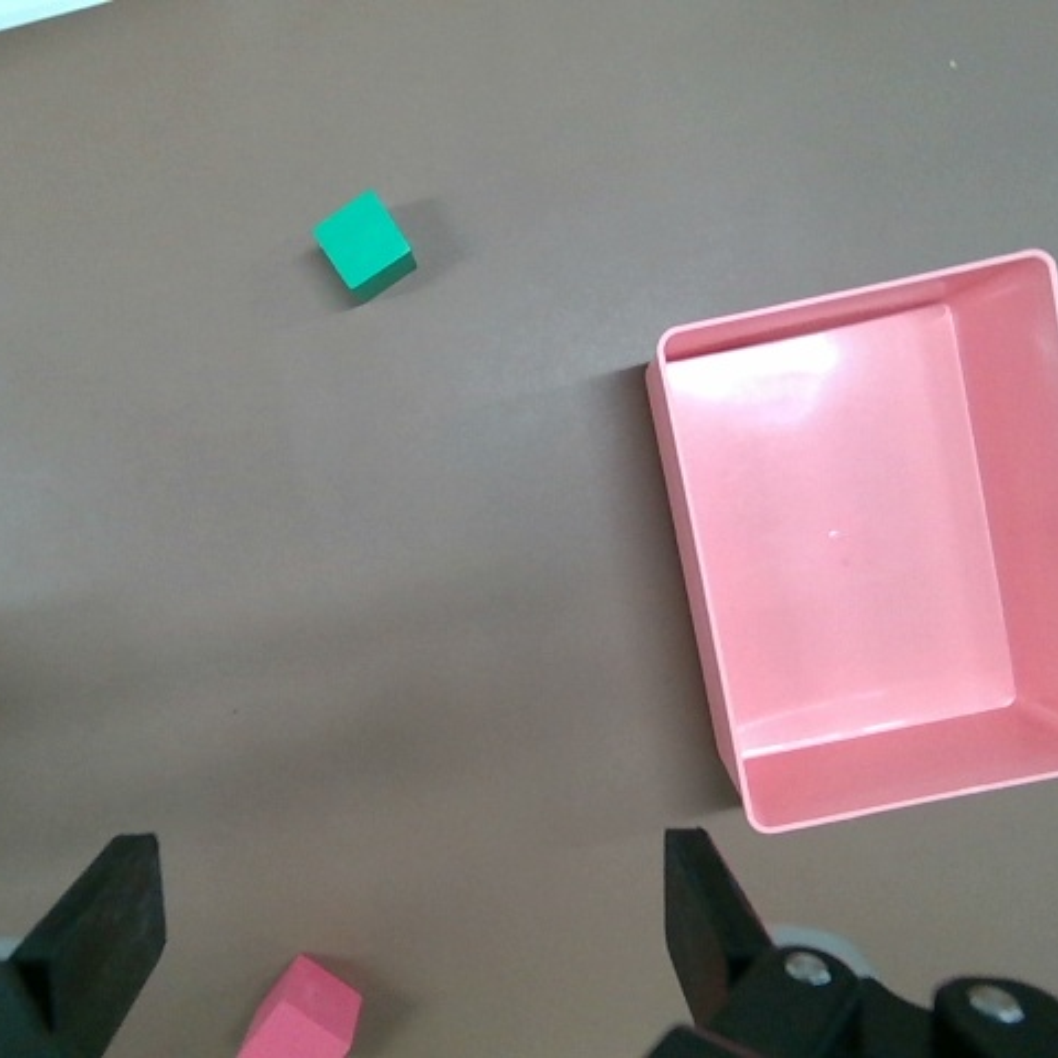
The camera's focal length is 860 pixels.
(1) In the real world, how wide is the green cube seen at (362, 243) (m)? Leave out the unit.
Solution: 0.050
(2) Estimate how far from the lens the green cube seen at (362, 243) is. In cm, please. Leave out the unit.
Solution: 55.7
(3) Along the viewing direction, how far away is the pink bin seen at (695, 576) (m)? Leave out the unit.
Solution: 0.569
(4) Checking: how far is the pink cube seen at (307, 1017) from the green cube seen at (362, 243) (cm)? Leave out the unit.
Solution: 52.8
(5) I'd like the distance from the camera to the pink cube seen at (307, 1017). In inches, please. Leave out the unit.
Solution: 23.1
